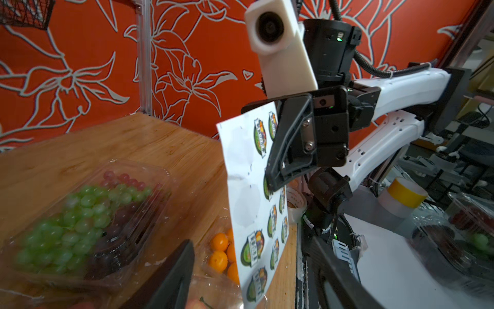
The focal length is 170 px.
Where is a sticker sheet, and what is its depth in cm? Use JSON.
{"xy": [247, 132], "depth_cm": 9.7}
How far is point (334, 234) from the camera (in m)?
0.430
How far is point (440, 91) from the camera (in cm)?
32.2
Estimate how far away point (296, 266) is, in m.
0.350
